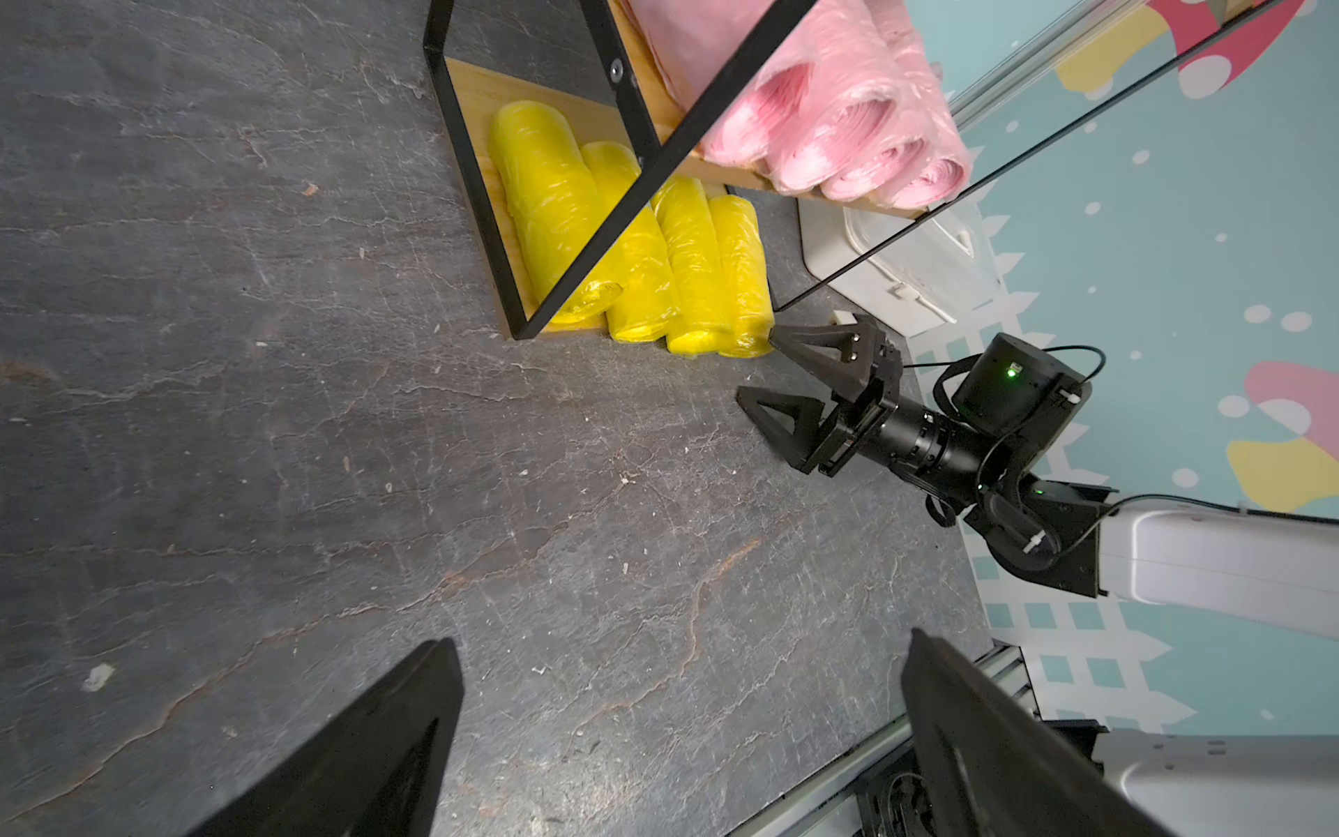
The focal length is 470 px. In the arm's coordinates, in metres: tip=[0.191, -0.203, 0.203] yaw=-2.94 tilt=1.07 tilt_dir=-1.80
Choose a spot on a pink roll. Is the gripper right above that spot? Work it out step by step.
Pink roll: at (694, 33)
Where the gripper would land: (441, 657)
Error right in the picture ≈ -0.006 m (measured parallel to the ground, though from here the point appears right of the landing spot)
Error up in the picture ≈ 0.179 m
Picture right, in the arm's axes = (cos(yaw), sin(yaw)) = (cos(-2.94), sin(-2.94)) = (-0.980, -0.200)
Picture up, in the arm's axes = (-sin(yaw), cos(yaw)) = (0.200, -0.980)
Move = error right × picture right + error up × picture up = -0.006 × (-0.980, -0.200) + 0.179 × (0.200, -0.980) = (0.042, -0.174) m
Goal = tip + move = (0.191, -0.203) + (0.042, -0.174) = (0.233, -0.377) m
Distance to move = √(0.042² + (-0.174)²) = 0.179 m
Lined up (within 0.02 m)? 0.179 ≥ 0.02, so no
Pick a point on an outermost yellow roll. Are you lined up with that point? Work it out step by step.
Outermost yellow roll: at (555, 204)
Where the gripper would land: (441, 657)
Error right in the picture ≈ 0.001 m
Error up in the picture ≈ 0.231 m
Picture right, in the arm's axes = (cos(yaw), sin(yaw)) = (cos(-2.94), sin(-2.94)) = (-0.980, -0.200)
Picture up, in the arm's axes = (-sin(yaw), cos(yaw)) = (0.200, -0.980)
Move = error right × picture right + error up × picture up = 0.001 × (-0.980, -0.200) + 0.231 × (0.200, -0.980) = (0.045, -0.227) m
Goal = tip + move = (0.191, -0.203) + (0.045, -0.227) = (0.236, -0.430) m
Distance to move = √(0.045² + (-0.227)²) = 0.231 m
Lined up (within 0.02 m)? 0.231 ≥ 0.02, so no
